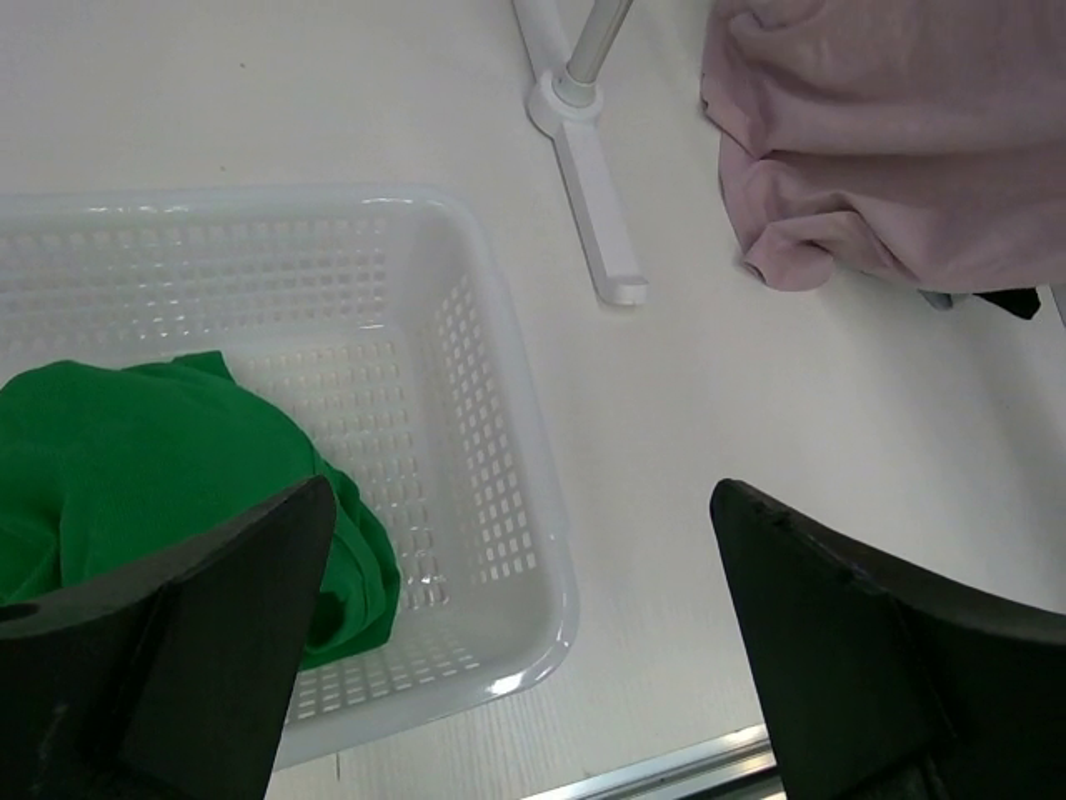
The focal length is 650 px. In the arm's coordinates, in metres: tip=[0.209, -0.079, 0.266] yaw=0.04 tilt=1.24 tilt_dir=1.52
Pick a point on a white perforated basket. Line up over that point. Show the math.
White perforated basket: at (353, 304)
Where the gripper would land: (415, 585)
Offset right in the image ~ -0.053 m
Offset up in the image ~ 0.165 m
Image right, in the arm's axes = (cos(yaw), sin(yaw)) = (cos(0.04), sin(0.04)) = (0.999, 0.040)
Image up, in the arm's axes = (-sin(yaw), cos(yaw)) = (-0.040, 0.999)
Move = offset right * image right + offset up * image up = -0.053 * (0.999, 0.040) + 0.165 * (-0.040, 0.999) = (-0.060, 0.163) m
Goal = tip + move = (0.209, -0.079) + (-0.060, 0.163) = (0.149, 0.084) m
Length of the move = sqrt((-0.060)**2 + 0.163**2) = 0.174 m
Lined up already (within 0.02 m)? 0.174 >= 0.02, so no
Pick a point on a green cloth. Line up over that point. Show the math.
Green cloth: at (124, 462)
Where the gripper would land: (415, 585)
Offset right in the image ~ -0.138 m
Offset up in the image ~ 0.039 m
Image right, in the arm's axes = (cos(yaw), sin(yaw)) = (cos(0.04), sin(0.04)) = (0.999, 0.040)
Image up, in the arm's axes = (-sin(yaw), cos(yaw)) = (-0.040, 0.999)
Move = offset right * image right + offset up * image up = -0.138 * (0.999, 0.040) + 0.039 * (-0.040, 0.999) = (-0.139, 0.033) m
Goal = tip + move = (0.209, -0.079) + (-0.139, 0.033) = (0.070, -0.046) m
Length of the move = sqrt((-0.139)**2 + 0.033**2) = 0.143 m
Lined up already (within 0.02 m)? 0.143 >= 0.02, so no
